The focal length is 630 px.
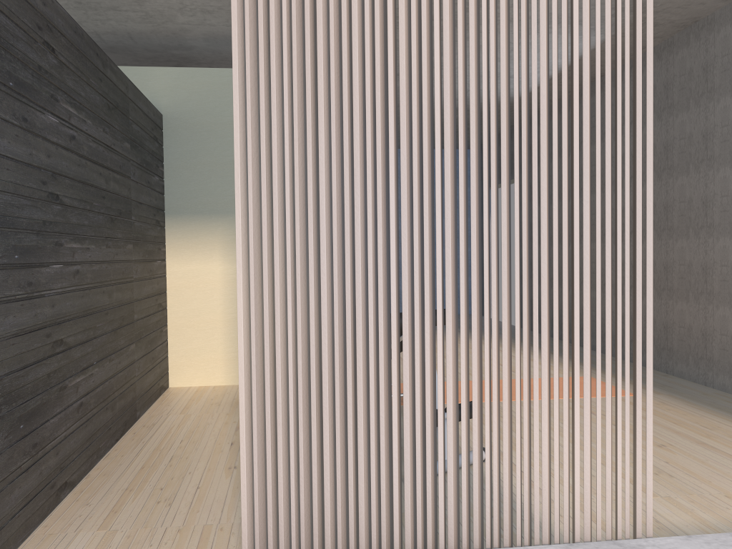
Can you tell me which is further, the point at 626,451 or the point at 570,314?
the point at 570,314

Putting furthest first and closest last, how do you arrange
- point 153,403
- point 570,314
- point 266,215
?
1. point 570,314
2. point 153,403
3. point 266,215

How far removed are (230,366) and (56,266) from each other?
252cm

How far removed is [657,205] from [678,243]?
438 mm

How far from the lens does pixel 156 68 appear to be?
194 inches

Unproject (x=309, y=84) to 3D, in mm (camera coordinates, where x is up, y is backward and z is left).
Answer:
(473, -1580, 140)

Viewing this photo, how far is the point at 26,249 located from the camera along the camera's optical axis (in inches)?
93.4

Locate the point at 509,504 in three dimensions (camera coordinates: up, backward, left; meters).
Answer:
(-0.61, -1.69, -0.38)

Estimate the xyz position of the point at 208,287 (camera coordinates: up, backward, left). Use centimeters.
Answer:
(-10, -503, 125)

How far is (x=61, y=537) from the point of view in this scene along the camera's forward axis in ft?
7.68

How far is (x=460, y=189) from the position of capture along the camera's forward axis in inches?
64.4

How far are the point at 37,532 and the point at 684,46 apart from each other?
533 centimetres

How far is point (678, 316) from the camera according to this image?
5.12 m

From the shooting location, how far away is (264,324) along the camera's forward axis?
62.6 inches

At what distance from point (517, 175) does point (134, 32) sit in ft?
13.8

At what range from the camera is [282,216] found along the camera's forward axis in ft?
5.25

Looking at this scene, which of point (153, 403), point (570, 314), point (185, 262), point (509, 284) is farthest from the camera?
point (570, 314)

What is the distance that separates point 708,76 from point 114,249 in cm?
433

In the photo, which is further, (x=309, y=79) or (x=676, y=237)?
(x=676, y=237)

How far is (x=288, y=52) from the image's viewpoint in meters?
1.58

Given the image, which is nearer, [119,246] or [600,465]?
[600,465]

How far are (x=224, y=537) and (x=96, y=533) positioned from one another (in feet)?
1.61

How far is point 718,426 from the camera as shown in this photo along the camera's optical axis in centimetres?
370
